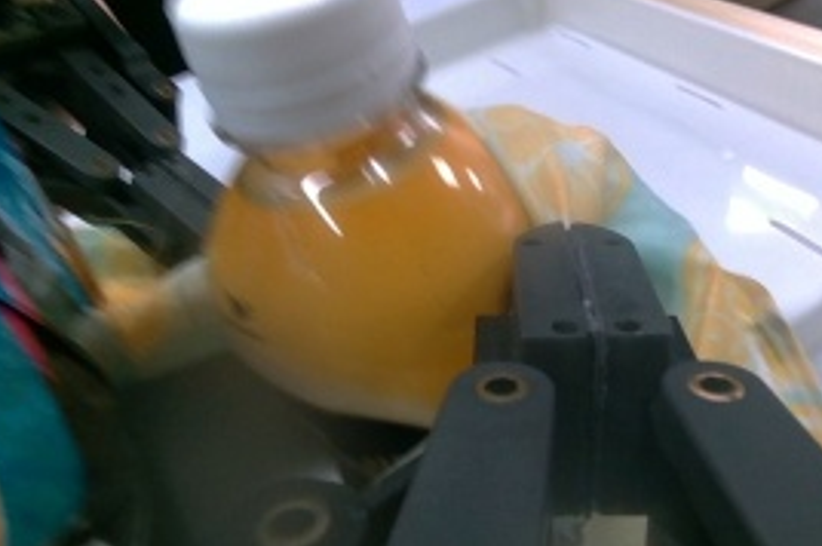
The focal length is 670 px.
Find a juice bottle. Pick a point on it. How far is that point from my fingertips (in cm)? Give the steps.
Where the fingertips would meet: at (560, 277), depth ~ 11.2 cm
Juice bottle: at (372, 219), depth ~ 8.5 cm
Ahead = object depth - fingertip depth = 8.5 - 11.2 = -2.7 cm
Right of the fingertips ~ -2.6 cm
Down from the fingertips ~ -0.9 cm
Distance = sqrt(ahead**2 + right**2 + down**2) = sqrt((-2.7)**2 + (-2.6)**2 + (-0.9)**2) = 3.9 cm
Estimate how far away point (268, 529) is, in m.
0.06
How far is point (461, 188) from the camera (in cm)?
9.1
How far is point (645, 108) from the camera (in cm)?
36.5
